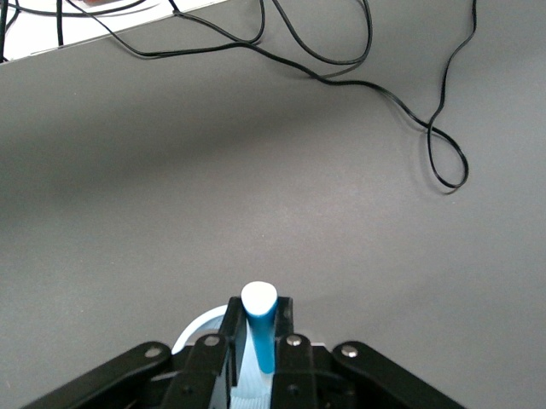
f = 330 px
> the depth at the surface at x=440, y=33 (centimeters)?
39.9 cm
> I'd like the distance from the camera to the surface at x=15, y=391. Give it in centimeters.
28.6 cm
> The surface at x=320, y=157 — depth (centimeters)?
35.1 cm
